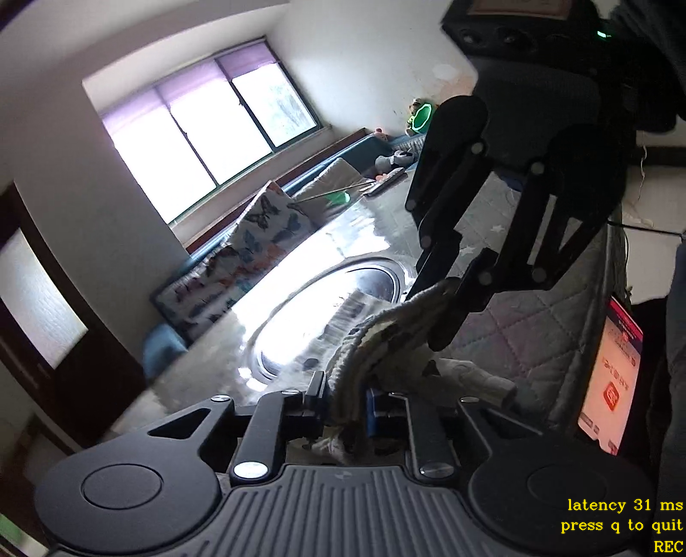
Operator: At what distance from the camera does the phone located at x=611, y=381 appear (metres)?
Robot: 0.18 m.
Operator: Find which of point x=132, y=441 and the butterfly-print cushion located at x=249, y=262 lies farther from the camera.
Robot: The butterfly-print cushion located at x=249, y=262.
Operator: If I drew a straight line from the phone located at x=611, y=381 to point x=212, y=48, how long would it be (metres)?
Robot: 3.63 m.
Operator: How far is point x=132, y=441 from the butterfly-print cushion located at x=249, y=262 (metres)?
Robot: 1.96 m.
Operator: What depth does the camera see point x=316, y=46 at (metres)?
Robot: 2.27 m.
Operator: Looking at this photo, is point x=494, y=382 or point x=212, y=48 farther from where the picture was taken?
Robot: Point x=212, y=48.
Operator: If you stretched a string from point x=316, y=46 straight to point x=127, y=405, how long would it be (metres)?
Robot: 3.44 m.
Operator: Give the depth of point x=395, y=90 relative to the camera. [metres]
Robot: 2.20 m.
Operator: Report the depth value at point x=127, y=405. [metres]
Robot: 1.89 m.
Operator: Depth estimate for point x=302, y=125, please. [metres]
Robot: 3.02 m.
